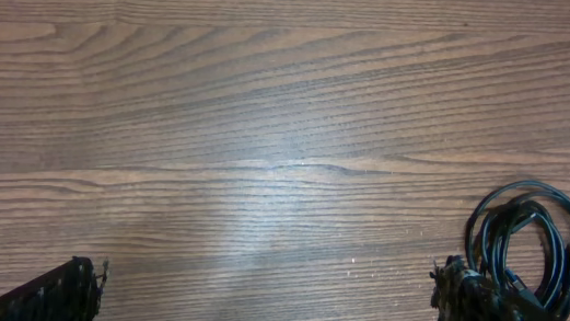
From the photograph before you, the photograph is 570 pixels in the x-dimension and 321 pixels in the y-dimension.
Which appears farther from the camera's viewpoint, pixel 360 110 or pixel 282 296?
pixel 360 110

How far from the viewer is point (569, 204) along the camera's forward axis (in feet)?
1.064

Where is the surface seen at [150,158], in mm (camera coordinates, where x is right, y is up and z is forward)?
(-105, 2, 274)

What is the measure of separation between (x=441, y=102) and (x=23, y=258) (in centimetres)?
36.2

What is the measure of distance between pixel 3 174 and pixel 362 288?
0.936 feet

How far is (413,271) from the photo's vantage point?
0.970 feet

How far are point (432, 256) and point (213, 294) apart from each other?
0.180m

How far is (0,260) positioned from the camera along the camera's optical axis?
0.242m

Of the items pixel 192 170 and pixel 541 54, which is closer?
pixel 192 170

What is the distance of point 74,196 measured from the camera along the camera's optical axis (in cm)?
25.9

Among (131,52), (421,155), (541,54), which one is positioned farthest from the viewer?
(541,54)

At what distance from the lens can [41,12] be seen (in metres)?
0.279

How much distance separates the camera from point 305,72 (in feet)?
1.022

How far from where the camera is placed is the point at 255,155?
29.0cm

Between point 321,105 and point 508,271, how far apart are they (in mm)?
201

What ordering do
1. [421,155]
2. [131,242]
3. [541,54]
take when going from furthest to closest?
[541,54], [421,155], [131,242]

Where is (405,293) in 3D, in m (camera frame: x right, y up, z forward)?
(0.097, -0.107, 0.291)

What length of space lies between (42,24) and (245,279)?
0.262m

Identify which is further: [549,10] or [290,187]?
[549,10]

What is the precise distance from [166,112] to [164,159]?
0.127ft

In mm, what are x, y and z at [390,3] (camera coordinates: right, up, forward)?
(101, 151, 341)

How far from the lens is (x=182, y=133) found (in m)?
0.282

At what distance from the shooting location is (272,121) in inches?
11.72
